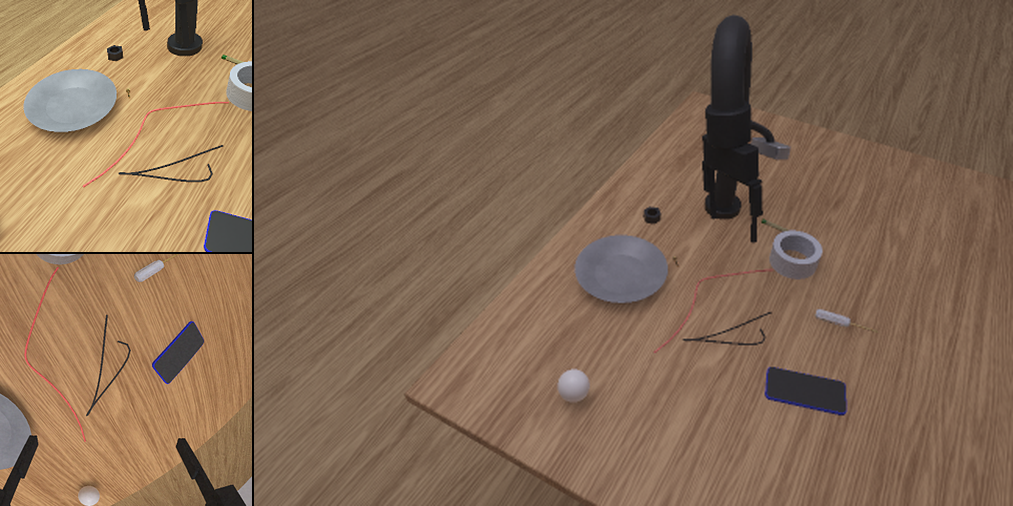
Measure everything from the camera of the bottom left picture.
Q1. Determine the distance from the screwdriver located at (150, 269) to the phone located at (178, 353).
A1. About 184 mm

Q2. Looking at this photo, what's the depth of the phone located at (178, 353)?
A2. About 402 mm

Q3. I need to know: is the spot at pixel (28, 298) over 100 mm from the camera? Answer yes or no.
A3. Yes

Q4. How far does the screwdriver located at (150, 269) lie from the point of view of this shot?
A4. About 305 mm

Q5. need distance the spot at pixel (102, 299) to the spot at pixel (28, 298)
A5. About 129 mm

Q6. depth from camera for the spot at pixel (102, 299)
A6. About 310 mm

Q7. What is the depth value of the spot at pixel (181, 498)?
A7. About 2101 mm

